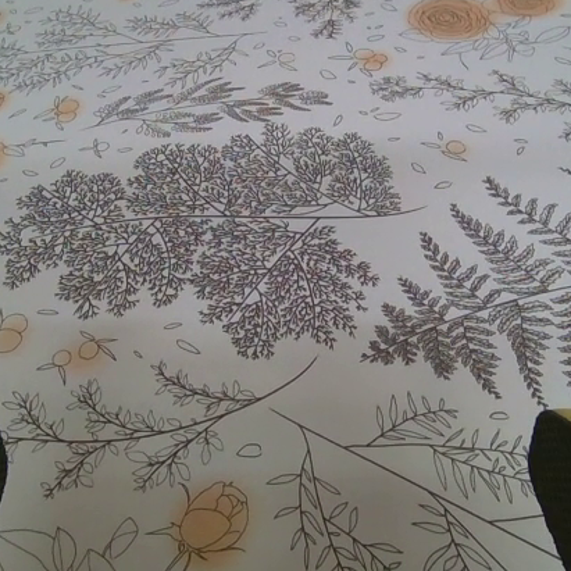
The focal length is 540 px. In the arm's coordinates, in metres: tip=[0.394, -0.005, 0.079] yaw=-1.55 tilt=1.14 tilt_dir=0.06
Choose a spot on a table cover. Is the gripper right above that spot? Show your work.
Table cover: pixel (260, 203)
Going straight down, the gripper lands at: (285, 520)
Offset right in the image ≈ -0.006 m
Offset up in the image ≈ 0.111 m
Image right, in the arm's axes = (cos(yaw), sin(yaw)) = (cos(-1.55), sin(-1.55)) = (0.021, -1.000)
Image up, in the arm's axes = (-sin(yaw), cos(yaw)) = (1.000, 0.021)
Move = offset right × image right + offset up × image up = -0.006 × (0.021, -1.000) + 0.111 × (1.000, 0.021) = (0.111, 0.008) m
New position = tip + move = (0.394, -0.005) + (0.111, 0.008) = (0.505, 0.003) m
Length of the move = √(0.111² + 0.008²) = 0.111 m
Lined up (within 0.02 m)? 0.111 ≥ 0.02, so no
